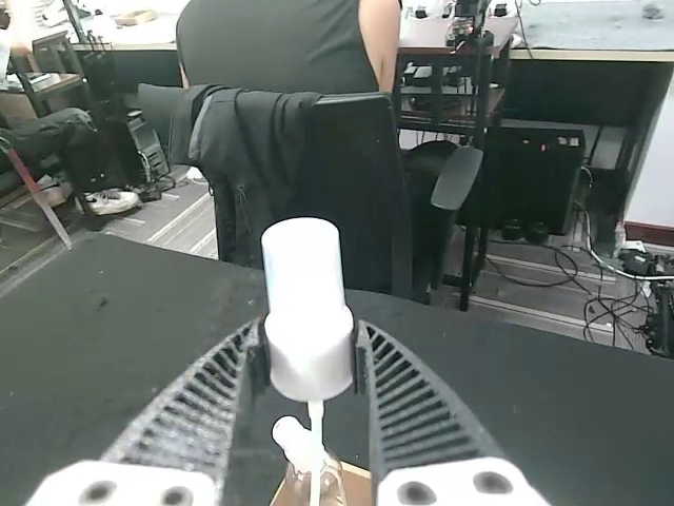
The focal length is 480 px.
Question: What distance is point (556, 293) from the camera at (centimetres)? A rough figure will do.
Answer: About 134 centimetres

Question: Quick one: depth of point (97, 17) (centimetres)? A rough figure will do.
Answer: About 186 centimetres

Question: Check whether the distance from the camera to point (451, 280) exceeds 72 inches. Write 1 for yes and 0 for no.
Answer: 0

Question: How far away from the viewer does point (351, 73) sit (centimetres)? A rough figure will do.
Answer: About 76 centimetres

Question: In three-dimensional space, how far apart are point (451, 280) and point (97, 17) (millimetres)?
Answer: About 1672 millimetres

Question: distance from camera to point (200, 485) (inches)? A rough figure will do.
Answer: About 3 inches

